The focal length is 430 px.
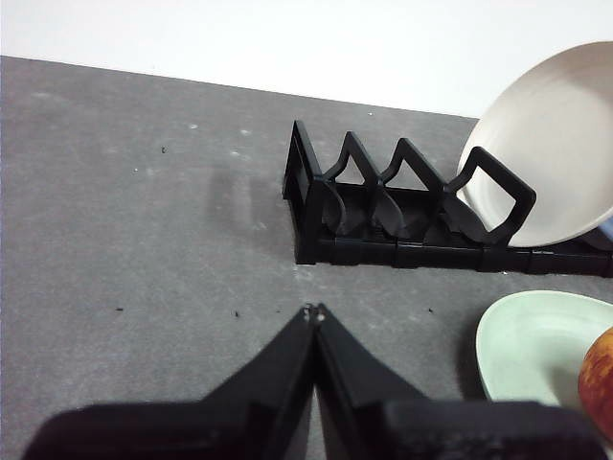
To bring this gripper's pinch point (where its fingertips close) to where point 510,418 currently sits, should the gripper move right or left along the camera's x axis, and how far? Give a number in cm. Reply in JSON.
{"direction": "right", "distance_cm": 2.4}

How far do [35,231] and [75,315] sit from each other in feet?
0.321

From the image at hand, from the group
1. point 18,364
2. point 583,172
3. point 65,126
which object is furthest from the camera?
point 65,126

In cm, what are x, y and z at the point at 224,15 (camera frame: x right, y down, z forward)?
(-13.2, -31.8, 64.8)

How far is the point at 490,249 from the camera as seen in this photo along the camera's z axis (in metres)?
0.383

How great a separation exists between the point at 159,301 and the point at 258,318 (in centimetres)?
6.6

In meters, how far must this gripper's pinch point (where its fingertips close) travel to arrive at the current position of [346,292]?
0.201

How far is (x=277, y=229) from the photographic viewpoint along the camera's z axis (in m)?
0.385

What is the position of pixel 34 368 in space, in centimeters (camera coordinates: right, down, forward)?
(-14.9, 7.4, 23.2)

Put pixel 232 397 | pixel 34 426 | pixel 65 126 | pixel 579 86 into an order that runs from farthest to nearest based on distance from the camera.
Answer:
pixel 65 126, pixel 579 86, pixel 34 426, pixel 232 397

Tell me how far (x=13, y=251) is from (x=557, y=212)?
42.9cm

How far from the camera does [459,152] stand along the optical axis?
64.0 centimetres

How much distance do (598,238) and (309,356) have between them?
43.5 centimetres

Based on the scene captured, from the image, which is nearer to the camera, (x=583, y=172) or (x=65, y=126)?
(x=583, y=172)

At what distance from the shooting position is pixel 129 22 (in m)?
0.634

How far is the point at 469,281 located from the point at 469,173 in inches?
5.01

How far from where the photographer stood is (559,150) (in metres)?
0.409

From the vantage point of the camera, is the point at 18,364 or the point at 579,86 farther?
the point at 579,86

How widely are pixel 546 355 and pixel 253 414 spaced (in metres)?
0.311

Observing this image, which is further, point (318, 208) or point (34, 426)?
point (318, 208)

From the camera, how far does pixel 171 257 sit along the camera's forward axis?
1.073ft

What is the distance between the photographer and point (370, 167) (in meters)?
0.354

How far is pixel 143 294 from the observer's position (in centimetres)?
29.0

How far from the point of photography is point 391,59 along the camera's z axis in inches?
28.64

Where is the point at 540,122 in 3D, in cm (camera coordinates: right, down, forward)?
(22.5, -10.8, 43.5)

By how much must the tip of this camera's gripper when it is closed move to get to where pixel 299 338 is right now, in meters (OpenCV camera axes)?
(-0.003, -0.001, -0.028)

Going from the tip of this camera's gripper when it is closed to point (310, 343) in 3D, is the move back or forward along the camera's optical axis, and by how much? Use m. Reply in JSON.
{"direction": "back", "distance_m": 0.023}
